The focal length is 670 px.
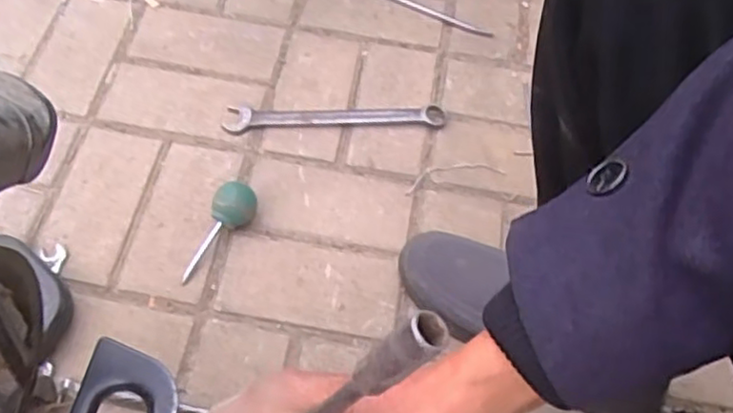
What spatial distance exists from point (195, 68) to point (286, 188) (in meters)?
0.215

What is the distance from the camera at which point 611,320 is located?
0.293 metres

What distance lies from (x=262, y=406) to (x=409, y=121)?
1.743 ft

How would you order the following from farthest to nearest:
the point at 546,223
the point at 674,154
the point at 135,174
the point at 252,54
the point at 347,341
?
1. the point at 252,54
2. the point at 135,174
3. the point at 347,341
4. the point at 546,223
5. the point at 674,154

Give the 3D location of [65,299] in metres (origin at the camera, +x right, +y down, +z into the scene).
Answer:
(-0.302, 0.094, 0.669)

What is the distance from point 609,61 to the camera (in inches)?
13.26

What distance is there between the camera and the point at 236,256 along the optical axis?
0.725 m

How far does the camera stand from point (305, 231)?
0.744 meters

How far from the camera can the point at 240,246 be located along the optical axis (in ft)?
2.393

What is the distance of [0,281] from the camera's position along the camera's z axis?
1.465 feet

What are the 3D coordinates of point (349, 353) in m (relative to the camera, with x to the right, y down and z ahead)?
(-0.017, 0.148, 0.682)

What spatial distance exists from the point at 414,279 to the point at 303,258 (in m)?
0.126

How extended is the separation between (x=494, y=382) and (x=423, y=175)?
0.493m

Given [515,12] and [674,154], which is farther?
[515,12]

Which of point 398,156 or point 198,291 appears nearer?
point 198,291

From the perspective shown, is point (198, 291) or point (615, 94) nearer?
point (615, 94)

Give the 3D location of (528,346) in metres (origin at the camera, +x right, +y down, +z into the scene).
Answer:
(0.073, 0.063, 0.309)

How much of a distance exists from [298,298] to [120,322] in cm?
18.2

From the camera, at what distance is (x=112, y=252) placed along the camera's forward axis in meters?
0.717

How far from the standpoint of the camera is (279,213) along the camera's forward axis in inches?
29.70

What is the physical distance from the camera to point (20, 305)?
467mm

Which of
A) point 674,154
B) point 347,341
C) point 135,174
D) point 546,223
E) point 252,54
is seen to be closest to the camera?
point 674,154

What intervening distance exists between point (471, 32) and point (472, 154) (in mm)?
194
